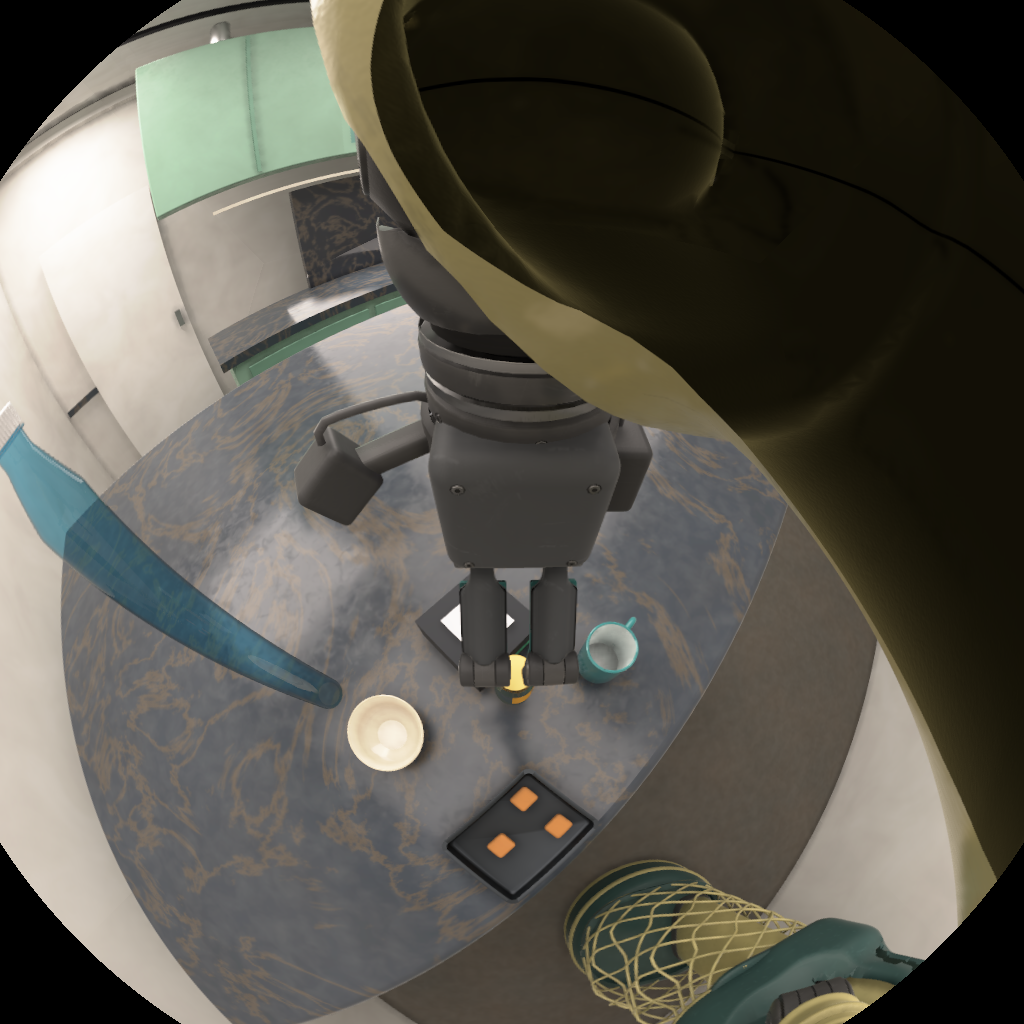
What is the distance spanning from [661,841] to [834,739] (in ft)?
3.436

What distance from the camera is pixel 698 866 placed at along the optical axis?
835 mm

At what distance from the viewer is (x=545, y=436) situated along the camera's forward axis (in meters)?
0.097

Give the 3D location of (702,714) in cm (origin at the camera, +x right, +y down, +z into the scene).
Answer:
(81.2, 86.4, 125.7)

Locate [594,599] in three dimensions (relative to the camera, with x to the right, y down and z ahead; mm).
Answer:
(150, 159, 646)

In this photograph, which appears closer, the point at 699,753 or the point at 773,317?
the point at 773,317

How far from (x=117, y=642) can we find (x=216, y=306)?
2.535 meters

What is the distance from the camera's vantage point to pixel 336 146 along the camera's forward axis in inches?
44.98

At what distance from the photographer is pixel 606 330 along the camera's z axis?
0.057 feet

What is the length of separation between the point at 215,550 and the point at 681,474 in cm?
115.8

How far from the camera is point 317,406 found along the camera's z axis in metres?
0.998

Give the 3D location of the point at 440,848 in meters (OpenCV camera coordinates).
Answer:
(-0.107, 0.503, 0.379)

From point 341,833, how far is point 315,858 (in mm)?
77

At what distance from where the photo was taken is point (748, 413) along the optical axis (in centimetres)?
4.1

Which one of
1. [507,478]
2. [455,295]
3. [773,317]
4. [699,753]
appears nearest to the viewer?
[773,317]

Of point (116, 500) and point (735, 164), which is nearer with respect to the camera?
point (735, 164)

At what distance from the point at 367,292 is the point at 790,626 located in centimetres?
288.8

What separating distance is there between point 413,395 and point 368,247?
273.3 cm

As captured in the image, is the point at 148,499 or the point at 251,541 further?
the point at 148,499

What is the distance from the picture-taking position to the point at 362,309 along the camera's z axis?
172.5cm

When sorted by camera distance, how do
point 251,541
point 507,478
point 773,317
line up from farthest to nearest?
point 251,541 → point 507,478 → point 773,317

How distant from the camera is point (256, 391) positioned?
3.543ft

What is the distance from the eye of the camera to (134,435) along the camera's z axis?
166.3 centimetres
